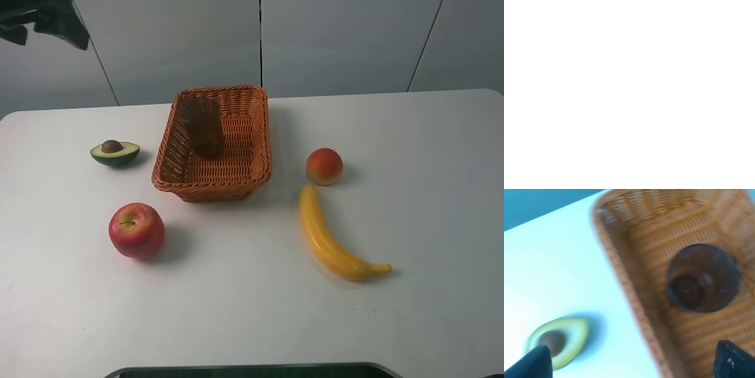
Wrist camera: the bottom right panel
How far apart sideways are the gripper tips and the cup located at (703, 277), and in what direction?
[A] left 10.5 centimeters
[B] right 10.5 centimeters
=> B
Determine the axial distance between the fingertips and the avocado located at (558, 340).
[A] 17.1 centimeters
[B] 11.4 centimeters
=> A
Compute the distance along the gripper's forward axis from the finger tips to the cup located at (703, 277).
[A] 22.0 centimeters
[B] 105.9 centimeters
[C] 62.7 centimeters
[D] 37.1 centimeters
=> A
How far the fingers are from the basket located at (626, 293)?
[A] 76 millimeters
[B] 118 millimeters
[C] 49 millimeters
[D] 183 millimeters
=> D
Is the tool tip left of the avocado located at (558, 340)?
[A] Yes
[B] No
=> B
